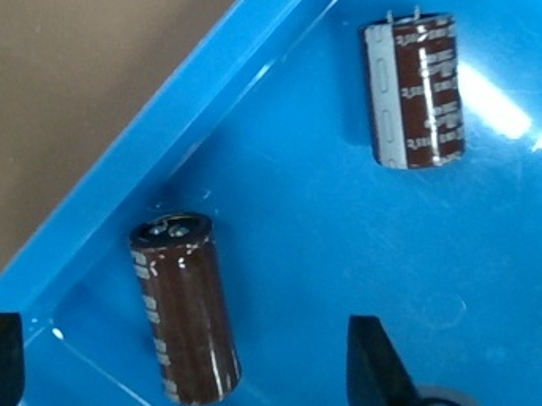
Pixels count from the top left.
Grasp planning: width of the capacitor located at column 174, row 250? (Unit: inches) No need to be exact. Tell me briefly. Something like 1 in.
